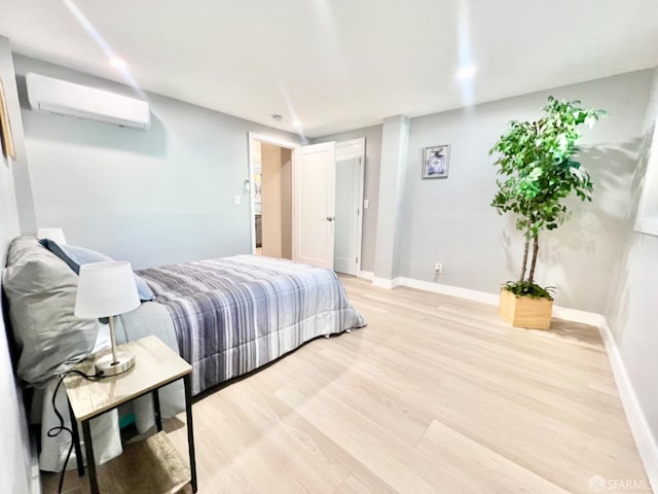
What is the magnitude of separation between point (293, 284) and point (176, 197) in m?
2.06

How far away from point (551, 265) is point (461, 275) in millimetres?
896

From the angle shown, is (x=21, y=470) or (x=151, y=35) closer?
(x=21, y=470)

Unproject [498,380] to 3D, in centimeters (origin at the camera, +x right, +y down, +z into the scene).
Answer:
(114, 89, 179)

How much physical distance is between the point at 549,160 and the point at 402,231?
1814 mm

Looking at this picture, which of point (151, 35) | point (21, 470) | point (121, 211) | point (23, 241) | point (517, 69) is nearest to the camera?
point (21, 470)

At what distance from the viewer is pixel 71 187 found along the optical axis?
2.43 meters

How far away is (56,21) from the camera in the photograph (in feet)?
5.81

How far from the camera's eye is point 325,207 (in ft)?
13.5

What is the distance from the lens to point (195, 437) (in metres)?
1.31

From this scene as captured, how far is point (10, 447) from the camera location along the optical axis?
2.28 feet

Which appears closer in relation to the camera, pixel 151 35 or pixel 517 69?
pixel 151 35

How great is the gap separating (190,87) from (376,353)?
10.2ft

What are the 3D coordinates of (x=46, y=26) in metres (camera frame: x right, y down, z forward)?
(-1.93, -1.51, 1.82)

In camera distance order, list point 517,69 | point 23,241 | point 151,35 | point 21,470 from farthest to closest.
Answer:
point 517,69, point 151,35, point 23,241, point 21,470

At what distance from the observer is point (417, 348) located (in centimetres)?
217

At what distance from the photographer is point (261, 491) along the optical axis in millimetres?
1068

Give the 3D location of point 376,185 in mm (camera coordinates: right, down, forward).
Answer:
(710, -909, 3959)

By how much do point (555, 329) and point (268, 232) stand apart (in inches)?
175

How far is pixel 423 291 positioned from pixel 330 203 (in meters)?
1.83

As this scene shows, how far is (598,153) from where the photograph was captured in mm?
2498

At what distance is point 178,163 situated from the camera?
10.2 ft

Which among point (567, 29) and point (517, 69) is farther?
point (517, 69)
